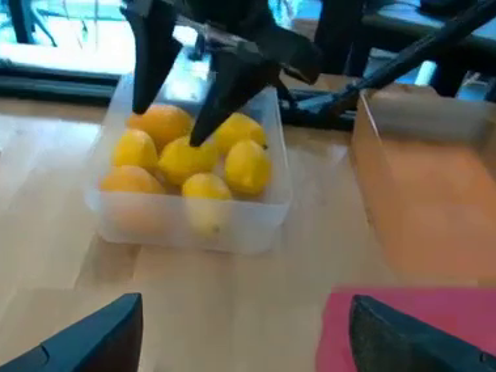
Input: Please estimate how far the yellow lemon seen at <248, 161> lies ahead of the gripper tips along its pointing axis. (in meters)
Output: About 0.341 m
